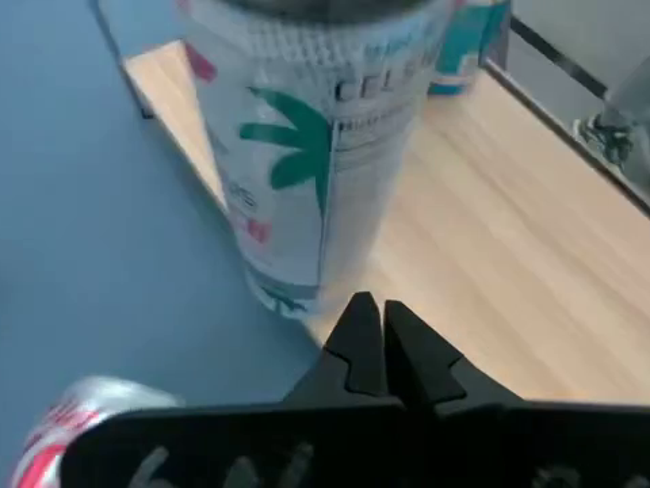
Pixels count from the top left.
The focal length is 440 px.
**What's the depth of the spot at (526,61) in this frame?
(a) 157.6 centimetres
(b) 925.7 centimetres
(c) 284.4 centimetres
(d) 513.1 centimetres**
a

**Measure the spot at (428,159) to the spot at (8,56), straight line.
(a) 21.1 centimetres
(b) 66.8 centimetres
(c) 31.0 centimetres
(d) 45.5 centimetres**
c

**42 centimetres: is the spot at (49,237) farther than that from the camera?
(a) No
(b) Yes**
a

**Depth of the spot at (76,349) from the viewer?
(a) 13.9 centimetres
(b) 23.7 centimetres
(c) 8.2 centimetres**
b

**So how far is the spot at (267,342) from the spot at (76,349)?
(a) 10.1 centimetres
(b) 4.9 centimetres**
a

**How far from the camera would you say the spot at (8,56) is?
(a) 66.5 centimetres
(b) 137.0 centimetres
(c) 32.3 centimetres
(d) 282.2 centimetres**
c

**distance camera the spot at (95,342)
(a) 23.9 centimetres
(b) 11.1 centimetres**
a

